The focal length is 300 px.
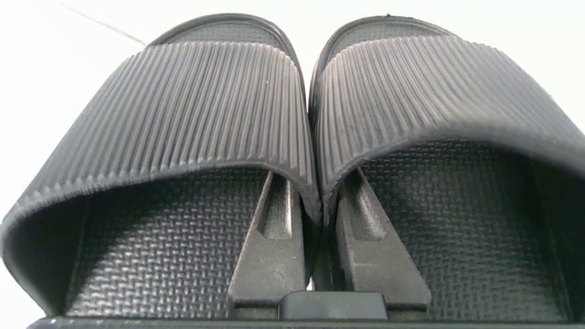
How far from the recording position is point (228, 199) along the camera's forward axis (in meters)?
0.108

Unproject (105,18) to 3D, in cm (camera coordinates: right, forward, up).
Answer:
(-18.2, 28.9, 14.2)

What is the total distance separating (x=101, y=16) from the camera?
0.291 m

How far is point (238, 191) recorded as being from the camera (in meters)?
0.108

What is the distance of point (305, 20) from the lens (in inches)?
10.55

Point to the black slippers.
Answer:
[302,119]

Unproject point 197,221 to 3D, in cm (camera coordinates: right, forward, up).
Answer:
(-3.3, 10.6, -2.1)

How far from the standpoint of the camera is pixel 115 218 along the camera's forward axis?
10.0 centimetres

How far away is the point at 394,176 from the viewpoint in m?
0.110

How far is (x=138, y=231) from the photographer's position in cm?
10.0

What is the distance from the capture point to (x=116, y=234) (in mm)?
98
